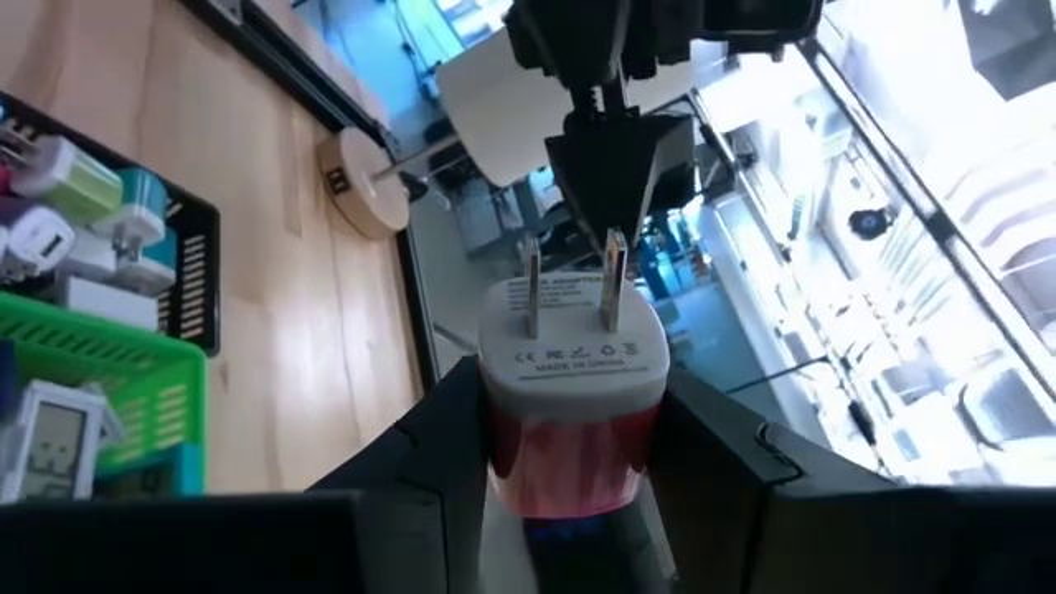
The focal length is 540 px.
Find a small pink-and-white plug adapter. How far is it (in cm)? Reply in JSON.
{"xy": [568, 388], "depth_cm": 7.9}
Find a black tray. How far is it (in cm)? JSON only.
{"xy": [202, 273], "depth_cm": 33.8}
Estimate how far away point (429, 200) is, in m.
3.46
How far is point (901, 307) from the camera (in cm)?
378.3
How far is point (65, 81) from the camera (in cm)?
35.4
